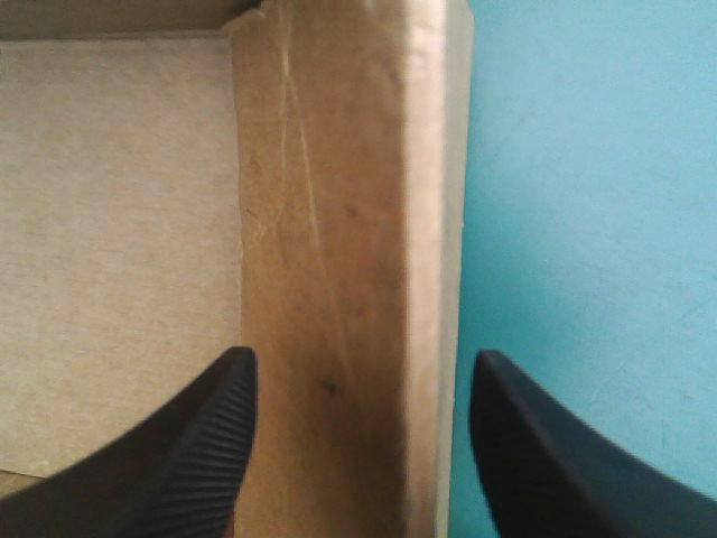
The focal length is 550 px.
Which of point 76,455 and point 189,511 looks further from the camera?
point 76,455

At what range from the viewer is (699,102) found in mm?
174

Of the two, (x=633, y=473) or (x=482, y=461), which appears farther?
(x=482, y=461)

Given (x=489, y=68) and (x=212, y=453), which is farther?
(x=489, y=68)

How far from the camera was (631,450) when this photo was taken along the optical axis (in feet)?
0.614

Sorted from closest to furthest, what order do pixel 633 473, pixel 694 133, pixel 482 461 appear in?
pixel 633 473, pixel 482 461, pixel 694 133

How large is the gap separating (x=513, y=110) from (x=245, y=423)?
13.4cm

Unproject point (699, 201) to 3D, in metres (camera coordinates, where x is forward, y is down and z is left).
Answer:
(0.177, -0.013, -0.108)

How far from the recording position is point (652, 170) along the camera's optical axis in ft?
0.588

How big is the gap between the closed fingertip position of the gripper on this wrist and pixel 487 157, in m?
0.102

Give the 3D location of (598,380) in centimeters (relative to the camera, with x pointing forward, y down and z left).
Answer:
(18.8, 4.6, -8.1)

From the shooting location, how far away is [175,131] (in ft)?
0.669

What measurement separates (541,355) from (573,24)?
0.363 feet

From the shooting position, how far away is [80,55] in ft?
0.687

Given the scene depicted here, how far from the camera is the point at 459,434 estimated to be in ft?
0.649

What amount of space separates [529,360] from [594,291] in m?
0.032

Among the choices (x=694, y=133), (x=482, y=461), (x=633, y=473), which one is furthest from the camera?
(x=694, y=133)

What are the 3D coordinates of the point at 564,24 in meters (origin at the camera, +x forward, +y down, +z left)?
(0.182, -0.071, -0.067)

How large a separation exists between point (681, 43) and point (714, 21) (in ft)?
0.035

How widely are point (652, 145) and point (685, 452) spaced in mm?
101

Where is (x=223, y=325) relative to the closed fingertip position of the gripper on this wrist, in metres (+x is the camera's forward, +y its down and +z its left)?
(0.086, -0.001, 0.052)

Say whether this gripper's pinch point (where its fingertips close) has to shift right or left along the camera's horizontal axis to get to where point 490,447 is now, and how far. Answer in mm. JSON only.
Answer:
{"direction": "right", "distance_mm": 24}

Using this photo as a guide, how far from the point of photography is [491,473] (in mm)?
106

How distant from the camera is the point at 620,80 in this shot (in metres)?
0.180

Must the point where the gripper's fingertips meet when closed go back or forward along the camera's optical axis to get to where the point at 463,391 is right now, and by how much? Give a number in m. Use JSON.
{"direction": "forward", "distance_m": 0.076}

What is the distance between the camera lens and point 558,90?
0.184m

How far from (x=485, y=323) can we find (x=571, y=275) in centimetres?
3.3
